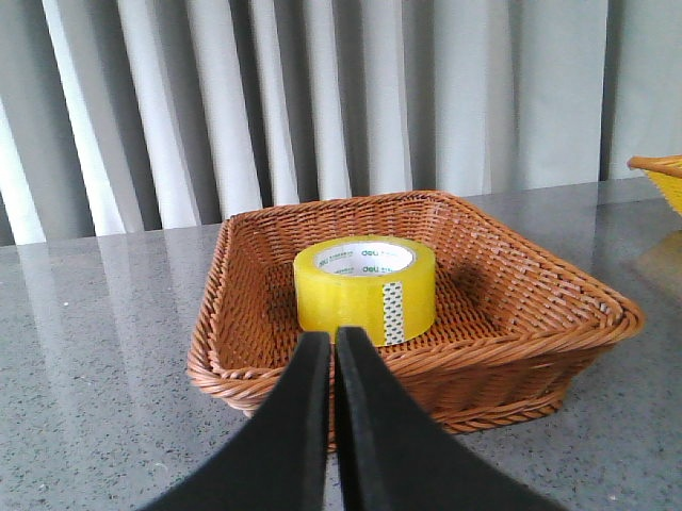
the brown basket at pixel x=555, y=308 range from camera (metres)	0.339
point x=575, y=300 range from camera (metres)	0.324
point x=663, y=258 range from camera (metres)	0.519
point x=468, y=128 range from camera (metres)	0.760
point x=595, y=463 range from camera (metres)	0.268
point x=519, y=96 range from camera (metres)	0.777
